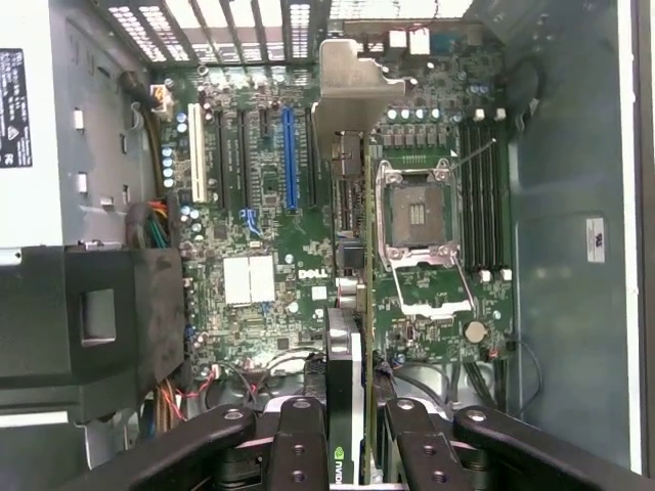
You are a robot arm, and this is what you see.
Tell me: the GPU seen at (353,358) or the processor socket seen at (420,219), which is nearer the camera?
It's the GPU.
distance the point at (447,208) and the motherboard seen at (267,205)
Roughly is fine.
About 17 cm apart.
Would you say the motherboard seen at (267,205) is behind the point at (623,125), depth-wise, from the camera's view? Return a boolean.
true
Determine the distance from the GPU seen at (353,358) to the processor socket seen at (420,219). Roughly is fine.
~27 cm
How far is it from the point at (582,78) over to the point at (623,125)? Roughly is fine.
Just about 6 cm.
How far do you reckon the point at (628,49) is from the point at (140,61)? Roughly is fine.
Approximately 35 cm.
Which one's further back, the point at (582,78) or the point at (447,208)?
The point at (447,208) sits farther back.
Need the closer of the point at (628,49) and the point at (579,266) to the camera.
That would be the point at (628,49).
